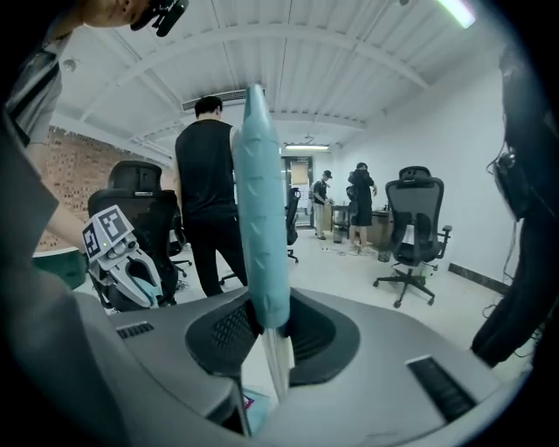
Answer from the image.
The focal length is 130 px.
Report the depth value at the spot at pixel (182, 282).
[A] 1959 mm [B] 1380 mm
[B] 1380 mm
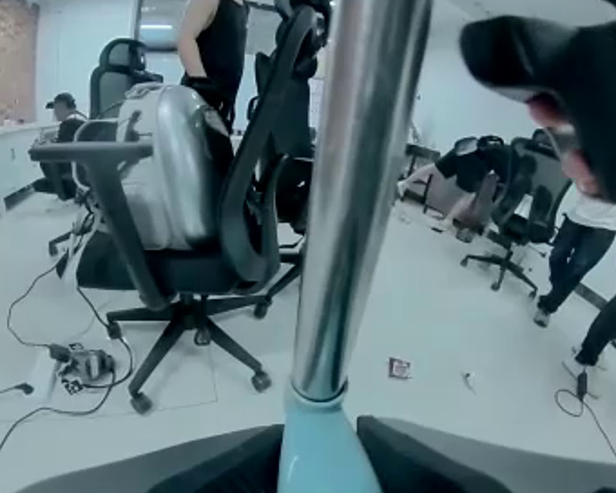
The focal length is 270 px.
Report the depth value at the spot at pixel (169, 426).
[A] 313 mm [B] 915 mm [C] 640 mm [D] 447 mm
[C] 640 mm
